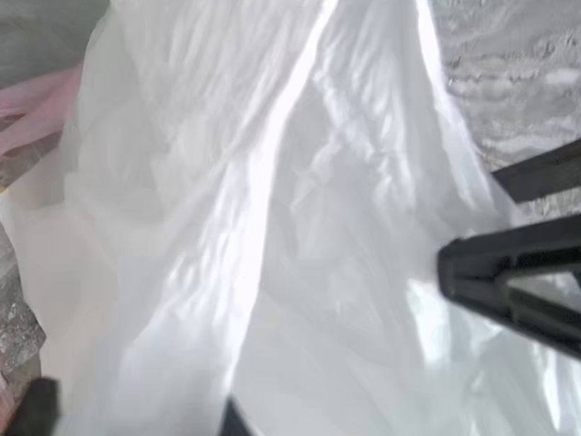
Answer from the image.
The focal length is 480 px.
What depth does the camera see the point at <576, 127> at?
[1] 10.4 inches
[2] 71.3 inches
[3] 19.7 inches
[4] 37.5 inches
[3]
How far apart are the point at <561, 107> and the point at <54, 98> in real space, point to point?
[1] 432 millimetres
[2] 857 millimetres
[1]
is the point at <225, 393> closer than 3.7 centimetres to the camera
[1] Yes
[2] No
[2]
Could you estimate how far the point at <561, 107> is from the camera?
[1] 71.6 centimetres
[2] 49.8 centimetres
[2]
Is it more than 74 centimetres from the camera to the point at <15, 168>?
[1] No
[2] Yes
[1]
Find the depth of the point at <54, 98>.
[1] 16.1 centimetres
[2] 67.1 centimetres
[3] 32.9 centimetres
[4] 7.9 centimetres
[3]
